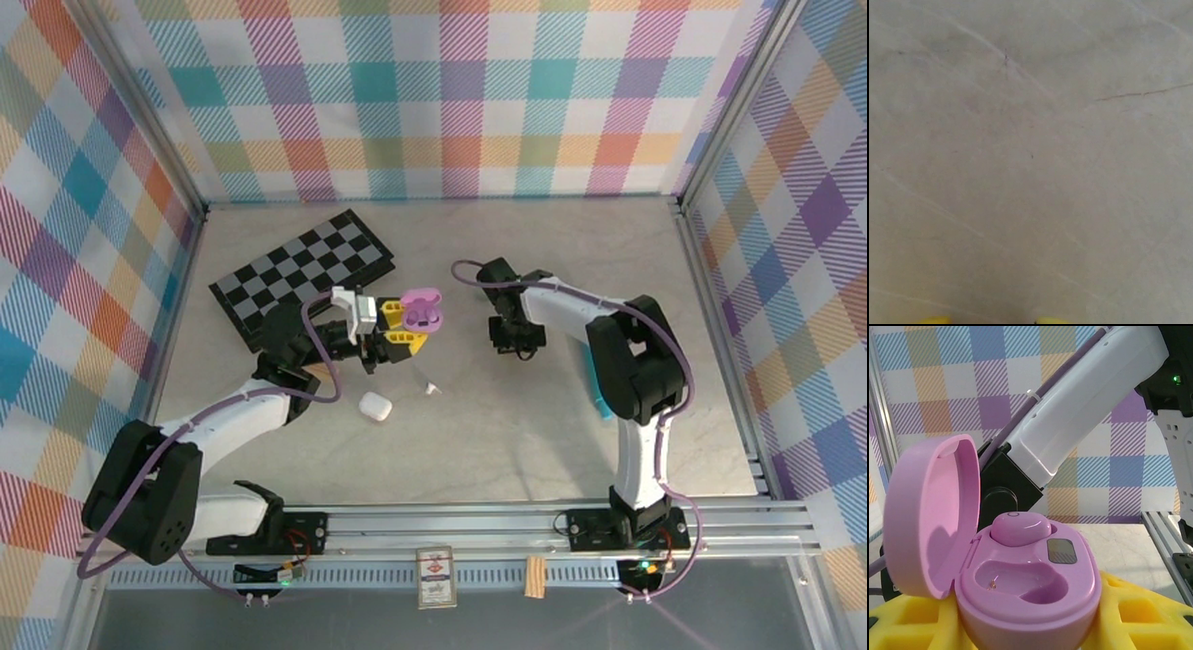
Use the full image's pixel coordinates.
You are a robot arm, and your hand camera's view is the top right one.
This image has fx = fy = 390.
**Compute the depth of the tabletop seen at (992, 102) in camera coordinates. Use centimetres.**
8.2 cm

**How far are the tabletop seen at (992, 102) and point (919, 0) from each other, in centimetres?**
2.4 cm

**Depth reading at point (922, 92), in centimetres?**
7.8 cm

